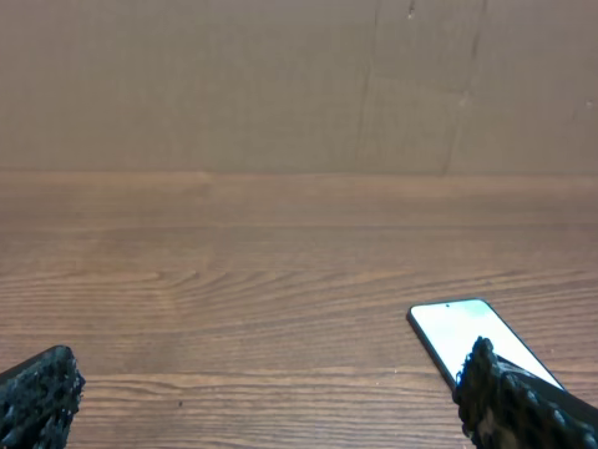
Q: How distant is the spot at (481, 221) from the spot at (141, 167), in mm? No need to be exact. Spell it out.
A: four hundred eighty-seven millimetres
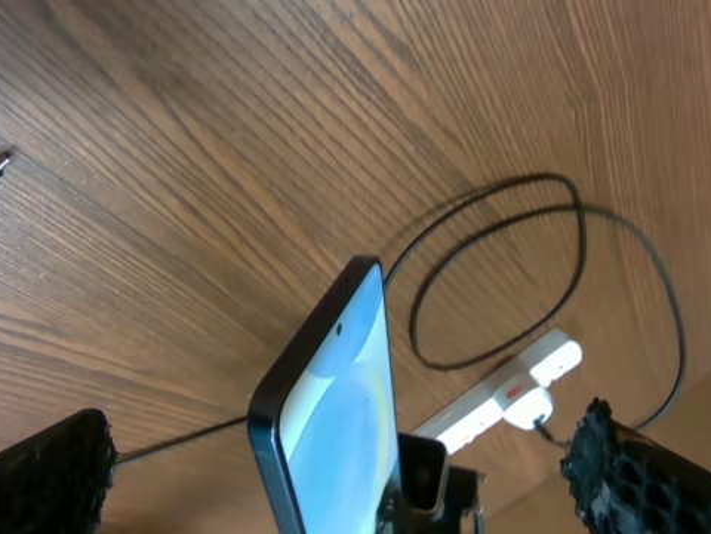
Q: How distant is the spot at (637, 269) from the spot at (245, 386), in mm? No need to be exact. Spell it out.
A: four hundred eighteen millimetres
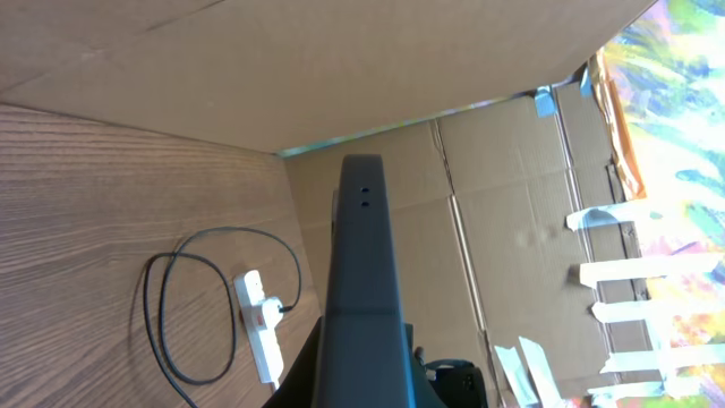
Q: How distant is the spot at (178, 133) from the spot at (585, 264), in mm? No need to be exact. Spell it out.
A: nine hundred eighty millimetres
